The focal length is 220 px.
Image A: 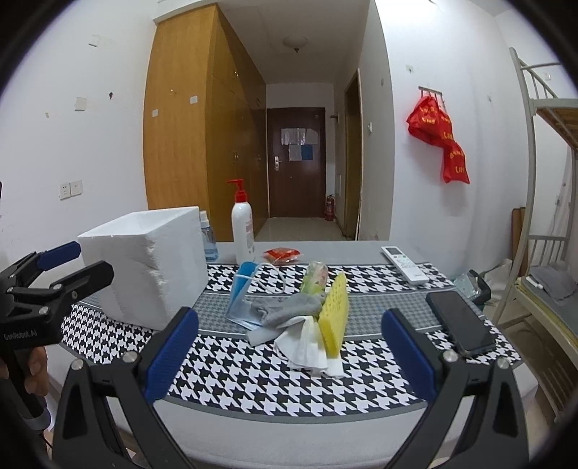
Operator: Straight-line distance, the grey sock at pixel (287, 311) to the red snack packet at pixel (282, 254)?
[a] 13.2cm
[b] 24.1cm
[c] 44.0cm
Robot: b
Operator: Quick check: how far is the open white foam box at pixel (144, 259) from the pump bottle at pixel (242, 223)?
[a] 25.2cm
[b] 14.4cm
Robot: a
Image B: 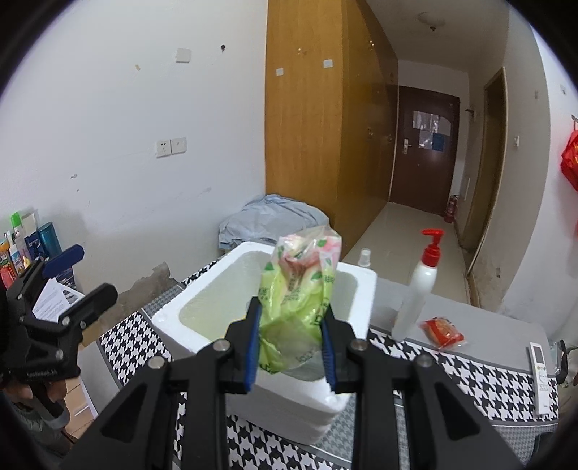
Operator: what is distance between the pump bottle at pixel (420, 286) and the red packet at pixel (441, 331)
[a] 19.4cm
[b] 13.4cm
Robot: b
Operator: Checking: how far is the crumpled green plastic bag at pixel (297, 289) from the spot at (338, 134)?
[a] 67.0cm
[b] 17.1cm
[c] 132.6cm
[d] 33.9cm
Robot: c
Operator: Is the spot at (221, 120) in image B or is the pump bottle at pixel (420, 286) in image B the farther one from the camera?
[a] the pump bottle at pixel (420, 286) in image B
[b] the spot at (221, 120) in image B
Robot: b
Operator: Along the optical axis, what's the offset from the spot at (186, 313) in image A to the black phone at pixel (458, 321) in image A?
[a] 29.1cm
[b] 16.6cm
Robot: b
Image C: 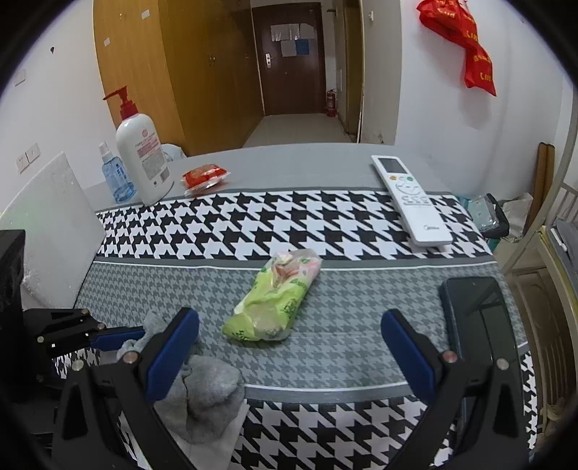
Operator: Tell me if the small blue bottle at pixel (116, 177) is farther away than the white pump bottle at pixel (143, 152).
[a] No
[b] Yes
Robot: b
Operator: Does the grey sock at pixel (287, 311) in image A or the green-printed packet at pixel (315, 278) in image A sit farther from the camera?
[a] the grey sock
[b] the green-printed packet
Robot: b
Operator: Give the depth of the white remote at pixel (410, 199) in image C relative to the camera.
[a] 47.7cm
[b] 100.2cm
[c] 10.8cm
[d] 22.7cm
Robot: d
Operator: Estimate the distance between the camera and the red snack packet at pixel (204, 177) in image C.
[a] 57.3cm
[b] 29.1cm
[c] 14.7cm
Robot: b
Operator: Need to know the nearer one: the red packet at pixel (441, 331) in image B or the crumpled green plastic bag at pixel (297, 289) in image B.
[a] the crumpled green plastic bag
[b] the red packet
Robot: a
